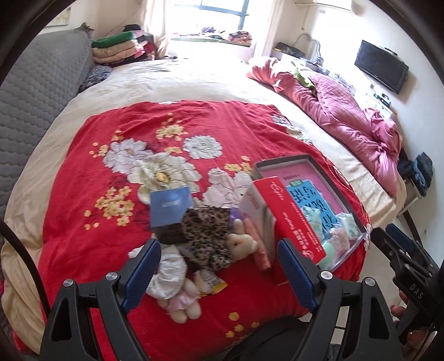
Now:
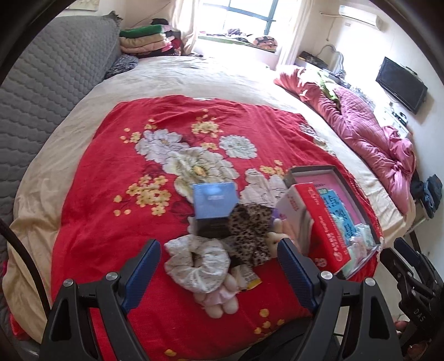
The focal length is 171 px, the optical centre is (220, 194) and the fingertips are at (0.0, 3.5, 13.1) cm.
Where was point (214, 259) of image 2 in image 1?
[170, 266]
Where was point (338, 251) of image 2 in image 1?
[308, 249]
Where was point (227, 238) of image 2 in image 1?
[186, 243]
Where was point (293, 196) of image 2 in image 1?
[253, 194]
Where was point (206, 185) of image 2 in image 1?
[162, 192]
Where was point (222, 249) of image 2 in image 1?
[179, 255]
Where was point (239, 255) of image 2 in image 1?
[196, 260]
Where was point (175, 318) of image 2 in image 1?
[144, 323]
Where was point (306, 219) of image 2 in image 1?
[268, 217]
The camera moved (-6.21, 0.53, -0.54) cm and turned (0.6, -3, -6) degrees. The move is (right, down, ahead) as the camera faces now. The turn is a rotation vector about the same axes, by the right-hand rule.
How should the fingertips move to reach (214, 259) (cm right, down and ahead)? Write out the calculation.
In image 1: (170, 266)
Lens distortion: too large to triangulate
Estimated depth ≈ 23.2 cm
Right of the camera ≈ -0.9 cm
Down from the camera ≈ 9.4 cm
From the fingertips = (right, down, depth) - fingertips = (-0.9, 9.4, 23.2) - (0.0, 3.5, 13.1) = (-0.9, 5.9, 10.1) cm
Would the fingertips close on that exact spot? no
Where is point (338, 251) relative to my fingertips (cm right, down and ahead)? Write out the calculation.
In image 1: (308, 249)
Lens distortion: too large to triangulate
Estimated depth ≈ 22.9 cm
Right of the camera ≈ 20.3 cm
Down from the camera ≈ 9.8 cm
From the fingertips = (right, down, depth) - fingertips = (20.3, 9.8, 22.9) - (0.0, 3.5, 13.1) = (20.3, 6.3, 9.8) cm
Would the fingertips close on that exact spot? no
